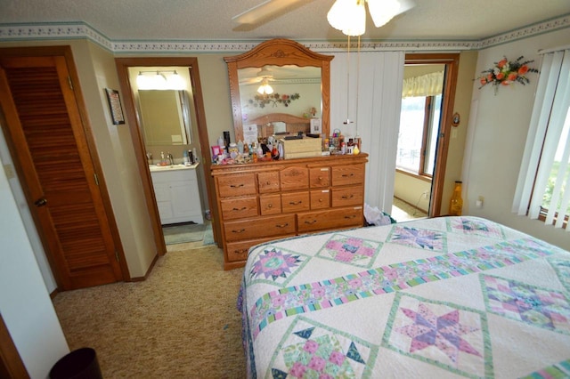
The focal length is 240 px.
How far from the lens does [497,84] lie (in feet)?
9.08

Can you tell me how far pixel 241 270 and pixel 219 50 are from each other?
7.60 ft

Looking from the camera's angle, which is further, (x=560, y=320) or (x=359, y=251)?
(x=359, y=251)

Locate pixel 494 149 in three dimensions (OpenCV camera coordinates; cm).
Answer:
(250, -47, 288)

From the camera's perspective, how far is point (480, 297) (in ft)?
3.55

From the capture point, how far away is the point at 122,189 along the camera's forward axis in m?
2.26

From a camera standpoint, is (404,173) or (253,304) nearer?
(253,304)

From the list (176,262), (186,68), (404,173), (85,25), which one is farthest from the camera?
(404,173)

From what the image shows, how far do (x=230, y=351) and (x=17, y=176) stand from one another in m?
2.27

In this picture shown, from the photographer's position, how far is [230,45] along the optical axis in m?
2.51

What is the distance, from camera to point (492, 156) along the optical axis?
2.92m

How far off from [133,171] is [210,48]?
150 cm

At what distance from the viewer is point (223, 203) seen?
2.39 meters

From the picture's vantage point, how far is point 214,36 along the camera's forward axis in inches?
93.0

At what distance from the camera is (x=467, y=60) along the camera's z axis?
2.98m

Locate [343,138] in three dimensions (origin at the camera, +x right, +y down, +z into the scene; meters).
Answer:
(0.67, -0.59, 2.80)

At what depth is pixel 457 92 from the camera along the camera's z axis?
3057 mm

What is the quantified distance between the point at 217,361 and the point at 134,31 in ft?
8.94

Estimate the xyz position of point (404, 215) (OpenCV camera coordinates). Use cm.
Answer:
(189, 41, 381)

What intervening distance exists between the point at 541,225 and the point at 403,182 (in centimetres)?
199

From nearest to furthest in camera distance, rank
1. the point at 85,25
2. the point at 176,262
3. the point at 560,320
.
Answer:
the point at 560,320, the point at 85,25, the point at 176,262

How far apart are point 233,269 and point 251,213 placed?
660 millimetres
